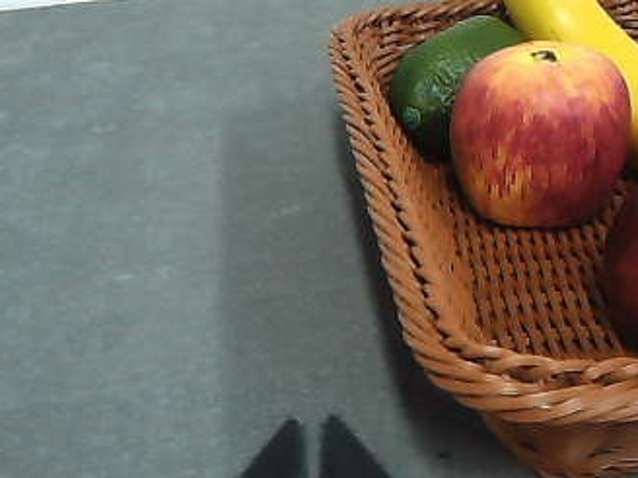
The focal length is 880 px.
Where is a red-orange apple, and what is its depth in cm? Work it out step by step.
Position in the image: (543, 109)
Edge pixels: (539, 41), (539, 226)
Apparent size = 226 - 41 = 185 px
Physical size ≈ 7.2 cm
Distance from the camera = focal length · physical size / apparent size = 880 · 7.2 / 185 = 34.2 cm
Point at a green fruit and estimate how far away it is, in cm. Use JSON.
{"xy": [430, 70], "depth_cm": 38.9}
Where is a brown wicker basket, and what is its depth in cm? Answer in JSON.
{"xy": [500, 304], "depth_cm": 32.1}
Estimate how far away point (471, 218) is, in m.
0.369
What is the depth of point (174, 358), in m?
0.327
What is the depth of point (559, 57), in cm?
33.6
